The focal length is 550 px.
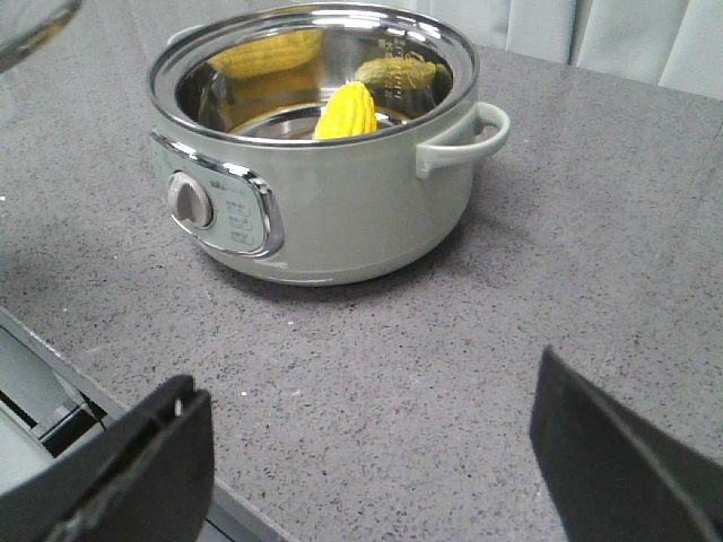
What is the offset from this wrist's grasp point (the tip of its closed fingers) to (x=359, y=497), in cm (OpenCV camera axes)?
(-0.2, 9.9, 18.9)

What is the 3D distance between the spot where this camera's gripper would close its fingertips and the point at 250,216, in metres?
0.252

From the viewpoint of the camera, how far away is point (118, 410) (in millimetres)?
361

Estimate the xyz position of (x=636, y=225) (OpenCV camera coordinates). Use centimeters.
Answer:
(23.3, -2.7, 46.8)

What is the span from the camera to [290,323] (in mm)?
399

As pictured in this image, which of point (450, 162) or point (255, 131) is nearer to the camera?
point (450, 162)

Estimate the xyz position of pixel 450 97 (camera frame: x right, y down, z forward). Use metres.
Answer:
(0.059, -0.103, 0.360)

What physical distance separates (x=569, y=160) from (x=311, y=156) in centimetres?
32.1

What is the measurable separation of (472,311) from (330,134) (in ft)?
0.549

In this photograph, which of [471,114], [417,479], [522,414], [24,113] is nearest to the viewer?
[417,479]

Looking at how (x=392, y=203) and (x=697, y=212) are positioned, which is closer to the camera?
(x=392, y=203)

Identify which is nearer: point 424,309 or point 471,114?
point 471,114

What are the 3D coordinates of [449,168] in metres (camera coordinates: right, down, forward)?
(0.061, -0.060, 0.373)

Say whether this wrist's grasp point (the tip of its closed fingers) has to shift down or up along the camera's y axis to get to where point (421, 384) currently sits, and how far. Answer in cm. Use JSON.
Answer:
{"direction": "down", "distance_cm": 4.9}

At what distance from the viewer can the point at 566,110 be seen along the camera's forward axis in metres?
0.617

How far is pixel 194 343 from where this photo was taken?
38.8cm

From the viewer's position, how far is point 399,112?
49.9 cm

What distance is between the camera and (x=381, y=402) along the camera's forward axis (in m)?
0.348

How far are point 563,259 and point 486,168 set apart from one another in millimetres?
136

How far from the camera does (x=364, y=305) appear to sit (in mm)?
410

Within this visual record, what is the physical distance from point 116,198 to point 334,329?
26.4 cm

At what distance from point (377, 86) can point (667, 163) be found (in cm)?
28.6

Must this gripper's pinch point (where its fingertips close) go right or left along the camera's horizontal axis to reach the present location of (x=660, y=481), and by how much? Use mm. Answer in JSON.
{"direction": "right", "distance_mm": 36}

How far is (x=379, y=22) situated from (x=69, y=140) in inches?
14.05

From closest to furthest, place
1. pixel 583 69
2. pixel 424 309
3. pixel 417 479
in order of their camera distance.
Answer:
pixel 417 479
pixel 424 309
pixel 583 69

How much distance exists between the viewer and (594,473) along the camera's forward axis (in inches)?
3.51

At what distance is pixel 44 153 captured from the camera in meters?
0.583
